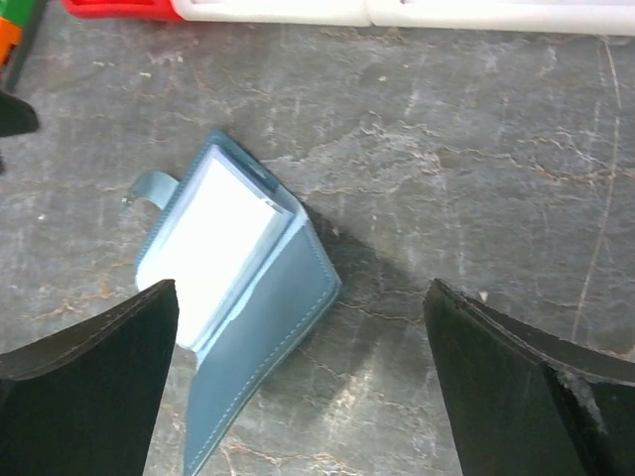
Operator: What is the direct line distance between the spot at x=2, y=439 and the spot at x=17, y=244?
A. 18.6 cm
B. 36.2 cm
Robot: B
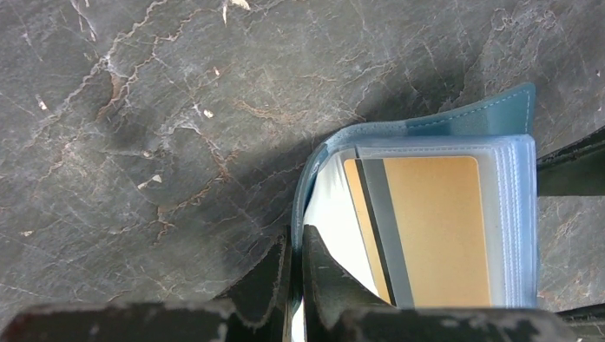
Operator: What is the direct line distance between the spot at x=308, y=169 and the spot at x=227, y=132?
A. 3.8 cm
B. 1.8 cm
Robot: A
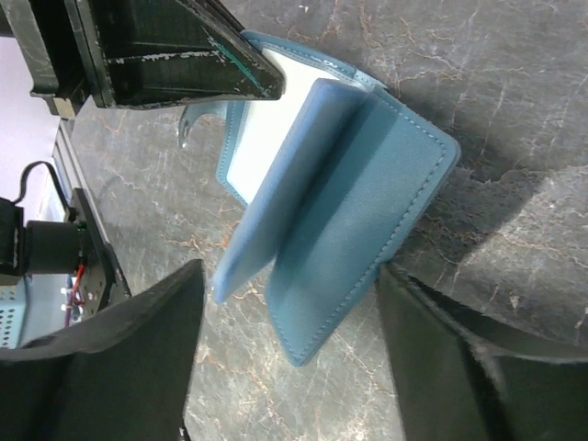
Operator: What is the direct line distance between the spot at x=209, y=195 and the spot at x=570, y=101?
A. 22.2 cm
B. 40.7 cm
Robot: A
